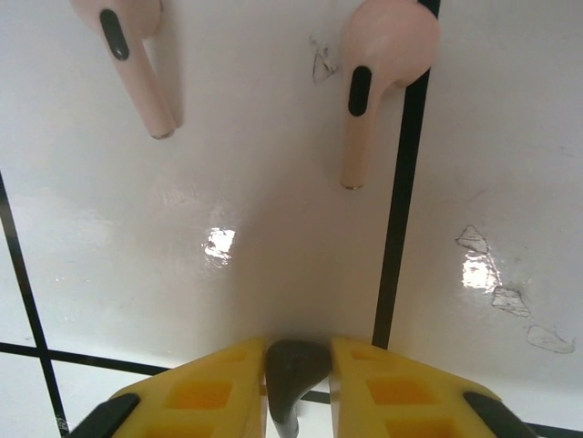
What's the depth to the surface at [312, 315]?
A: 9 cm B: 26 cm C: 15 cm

A

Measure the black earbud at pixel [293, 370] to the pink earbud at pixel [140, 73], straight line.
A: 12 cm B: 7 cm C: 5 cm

B

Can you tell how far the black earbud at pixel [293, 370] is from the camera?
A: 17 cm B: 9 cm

B

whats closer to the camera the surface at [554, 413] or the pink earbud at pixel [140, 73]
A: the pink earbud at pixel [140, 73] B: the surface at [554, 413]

A

